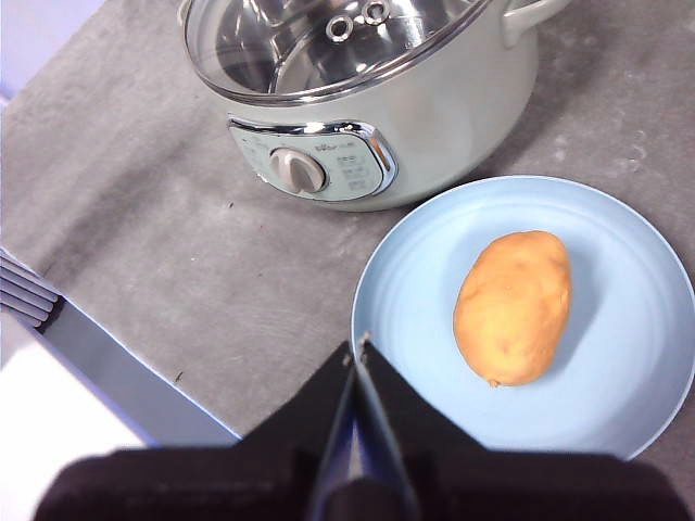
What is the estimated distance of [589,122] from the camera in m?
0.372

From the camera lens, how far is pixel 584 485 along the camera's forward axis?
54 millimetres

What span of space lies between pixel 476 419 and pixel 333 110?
8.05 inches

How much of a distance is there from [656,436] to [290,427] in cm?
24.5

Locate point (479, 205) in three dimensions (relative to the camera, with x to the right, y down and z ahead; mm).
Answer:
(89, -39, 354)

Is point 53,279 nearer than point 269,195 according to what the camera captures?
No

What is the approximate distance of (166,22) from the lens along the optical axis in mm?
653

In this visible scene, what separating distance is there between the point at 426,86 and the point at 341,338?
0.596 ft

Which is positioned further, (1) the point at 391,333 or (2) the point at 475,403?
(1) the point at 391,333

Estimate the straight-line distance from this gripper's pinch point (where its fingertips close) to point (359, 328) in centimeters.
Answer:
20.3

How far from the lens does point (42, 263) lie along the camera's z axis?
506 mm

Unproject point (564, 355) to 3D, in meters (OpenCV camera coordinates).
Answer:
(0.127, 0.059, 0.300)

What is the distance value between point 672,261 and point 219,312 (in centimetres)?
32.2

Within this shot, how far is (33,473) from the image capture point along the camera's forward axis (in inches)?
15.28

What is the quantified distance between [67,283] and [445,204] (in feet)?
1.224

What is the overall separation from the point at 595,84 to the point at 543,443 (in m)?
0.276

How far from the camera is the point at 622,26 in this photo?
40.2 centimetres

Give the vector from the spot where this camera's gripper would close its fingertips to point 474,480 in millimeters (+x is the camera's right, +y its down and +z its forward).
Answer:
(13, -1, -79)

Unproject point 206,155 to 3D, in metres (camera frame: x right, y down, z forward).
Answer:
(-0.152, -0.106, 0.500)

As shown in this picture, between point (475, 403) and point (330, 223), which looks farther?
point (330, 223)

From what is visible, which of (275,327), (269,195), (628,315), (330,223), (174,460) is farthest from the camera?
(269,195)

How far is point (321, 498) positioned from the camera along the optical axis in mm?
79

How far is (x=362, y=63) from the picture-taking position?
44.8 cm

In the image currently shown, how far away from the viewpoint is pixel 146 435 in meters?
0.380

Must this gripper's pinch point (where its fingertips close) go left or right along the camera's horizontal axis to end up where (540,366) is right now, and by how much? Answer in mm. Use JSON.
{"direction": "right", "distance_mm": 102}

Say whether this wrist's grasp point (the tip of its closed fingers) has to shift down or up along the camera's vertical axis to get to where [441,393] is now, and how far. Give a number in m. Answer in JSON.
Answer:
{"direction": "down", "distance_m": 0.060}

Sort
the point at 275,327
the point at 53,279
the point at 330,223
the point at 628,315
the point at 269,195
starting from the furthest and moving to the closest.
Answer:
1. the point at 53,279
2. the point at 269,195
3. the point at 330,223
4. the point at 275,327
5. the point at 628,315
